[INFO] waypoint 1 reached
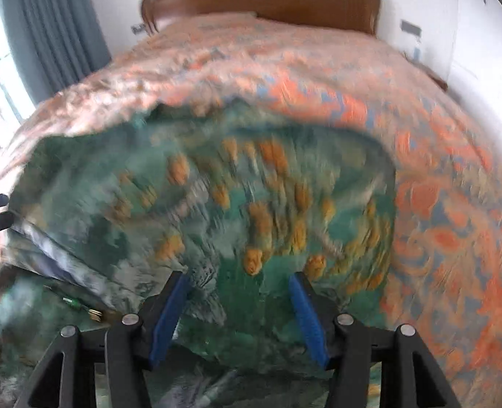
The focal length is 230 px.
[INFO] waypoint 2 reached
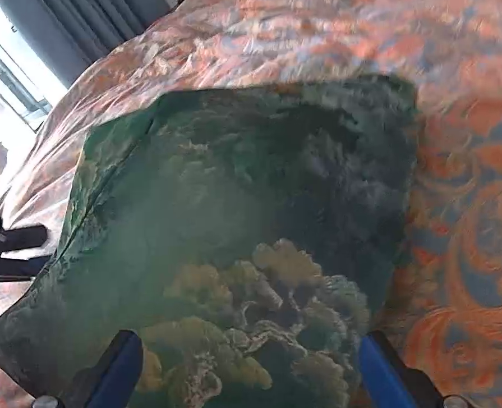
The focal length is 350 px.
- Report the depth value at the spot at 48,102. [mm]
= 2105
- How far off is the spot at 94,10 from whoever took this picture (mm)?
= 1747
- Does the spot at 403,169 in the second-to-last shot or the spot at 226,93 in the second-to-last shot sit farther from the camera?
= spot at 226,93 in the second-to-last shot
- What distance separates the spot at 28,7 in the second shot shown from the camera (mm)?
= 1417
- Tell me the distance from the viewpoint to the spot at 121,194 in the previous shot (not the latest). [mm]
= 172
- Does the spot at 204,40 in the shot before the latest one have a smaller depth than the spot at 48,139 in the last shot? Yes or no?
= no
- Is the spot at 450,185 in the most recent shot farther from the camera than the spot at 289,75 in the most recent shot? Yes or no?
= no
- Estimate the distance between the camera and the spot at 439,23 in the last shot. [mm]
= 409
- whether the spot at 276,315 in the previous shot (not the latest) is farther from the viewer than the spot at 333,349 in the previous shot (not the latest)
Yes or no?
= yes
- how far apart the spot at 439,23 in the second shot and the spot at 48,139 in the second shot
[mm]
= 888
